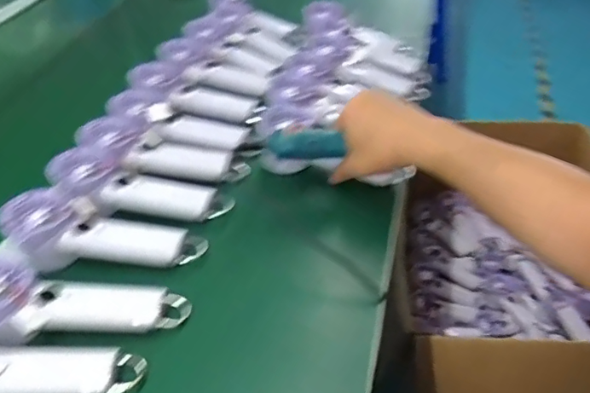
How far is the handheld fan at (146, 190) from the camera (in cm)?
59.7
